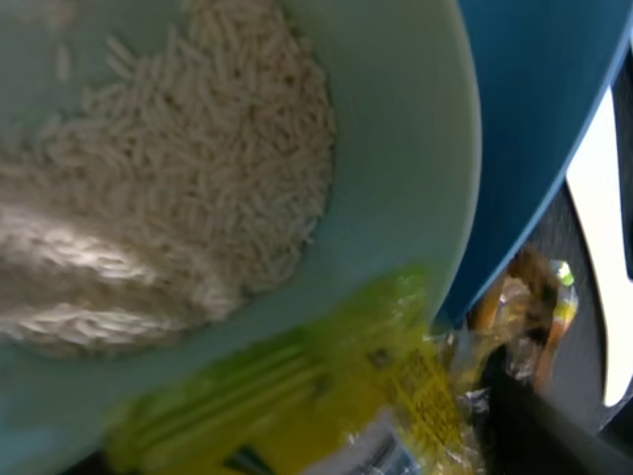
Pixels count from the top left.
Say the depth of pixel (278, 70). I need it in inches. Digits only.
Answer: 3.6
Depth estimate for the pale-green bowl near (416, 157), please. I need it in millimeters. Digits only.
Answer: 81
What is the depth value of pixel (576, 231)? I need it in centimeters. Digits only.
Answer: 13.8
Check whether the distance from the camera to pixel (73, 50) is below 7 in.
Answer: Yes
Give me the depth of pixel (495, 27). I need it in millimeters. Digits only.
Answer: 83
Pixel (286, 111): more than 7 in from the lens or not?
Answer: No
